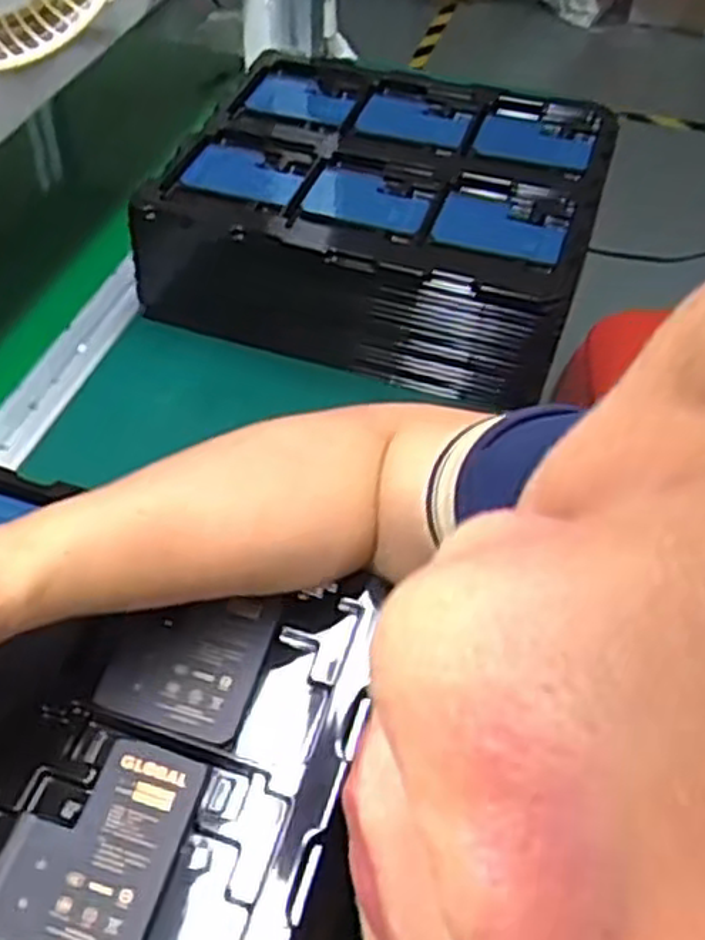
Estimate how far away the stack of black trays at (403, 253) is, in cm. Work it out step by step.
Opposite edges: (140, 188), (573, 299)
Physical size: about 36.5 cm
Size in the image = sqrt((573 - 140)^2 + (299 - 188)^2) = 447 px
Focal length: about 910 px
Distance from the camera = focal length * physical size / size in the image = 910 * 36.5 / 447 = 74.3 cm
